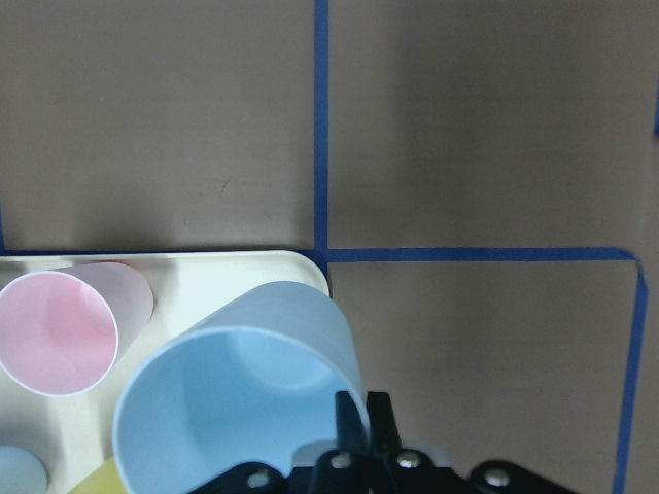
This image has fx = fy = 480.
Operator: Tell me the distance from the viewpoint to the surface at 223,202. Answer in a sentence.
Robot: In camera coordinates, the surface at 223,202 has a depth of 34.7 centimetres.
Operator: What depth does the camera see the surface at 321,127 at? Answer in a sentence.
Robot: The estimated depth of the surface at 321,127 from the camera is 33.8 centimetres.
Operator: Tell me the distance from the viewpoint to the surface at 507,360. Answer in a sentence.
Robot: The camera is separated from the surface at 507,360 by 36.5 centimetres.
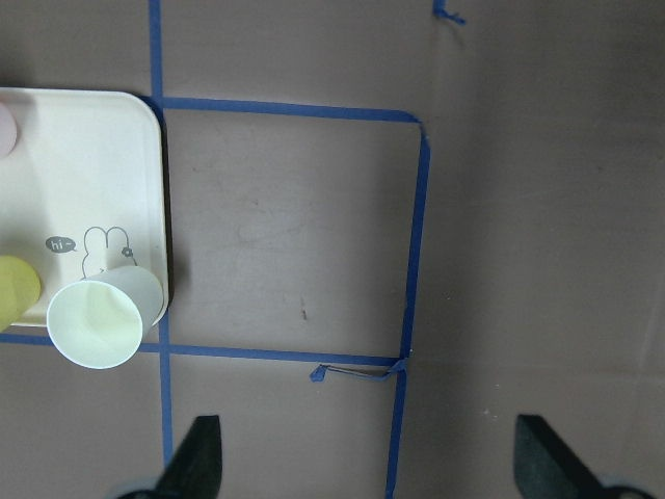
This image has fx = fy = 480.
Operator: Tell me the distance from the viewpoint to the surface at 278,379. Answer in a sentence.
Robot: In camera coordinates, the surface at 278,379 has a depth of 49.0 centimetres.
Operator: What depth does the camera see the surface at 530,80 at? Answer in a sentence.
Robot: The estimated depth of the surface at 530,80 from the camera is 41.8 centimetres.
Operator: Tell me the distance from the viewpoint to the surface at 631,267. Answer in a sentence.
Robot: The camera is separated from the surface at 631,267 by 45.8 centimetres.
